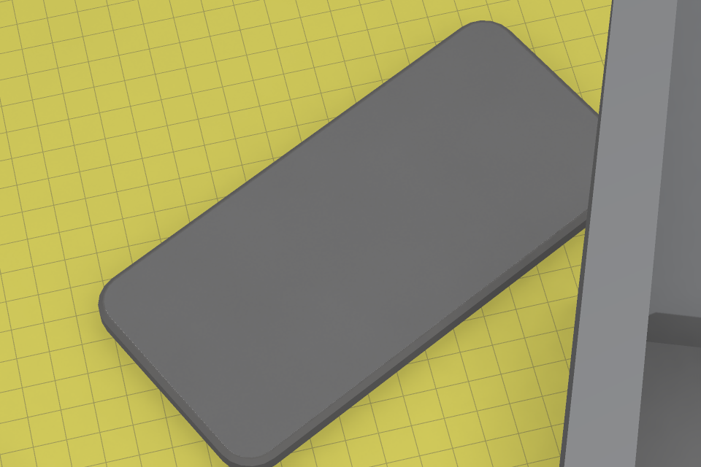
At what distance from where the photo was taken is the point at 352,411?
2.373 ft

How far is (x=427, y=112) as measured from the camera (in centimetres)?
76.3

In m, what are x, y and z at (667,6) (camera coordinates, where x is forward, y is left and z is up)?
(0.525, -0.067, 0.048)

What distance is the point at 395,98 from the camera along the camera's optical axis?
766mm

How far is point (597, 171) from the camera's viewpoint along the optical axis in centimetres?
50.6

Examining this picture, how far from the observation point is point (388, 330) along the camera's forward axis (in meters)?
0.727

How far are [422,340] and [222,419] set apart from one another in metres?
0.063

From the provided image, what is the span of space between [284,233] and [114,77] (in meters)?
0.083

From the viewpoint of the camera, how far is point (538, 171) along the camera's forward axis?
752mm

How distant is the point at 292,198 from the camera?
750mm

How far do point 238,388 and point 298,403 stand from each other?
0.018m

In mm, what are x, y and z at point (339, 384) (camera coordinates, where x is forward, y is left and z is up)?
(719, 3, -44)

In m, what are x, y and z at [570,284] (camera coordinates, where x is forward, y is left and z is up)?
(0.742, -0.066, -0.015)

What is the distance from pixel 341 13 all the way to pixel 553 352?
0.449ft

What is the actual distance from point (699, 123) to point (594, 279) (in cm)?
13.9

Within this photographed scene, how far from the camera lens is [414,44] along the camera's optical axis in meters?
0.785

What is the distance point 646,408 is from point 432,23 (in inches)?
5.90

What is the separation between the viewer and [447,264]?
2.418 ft
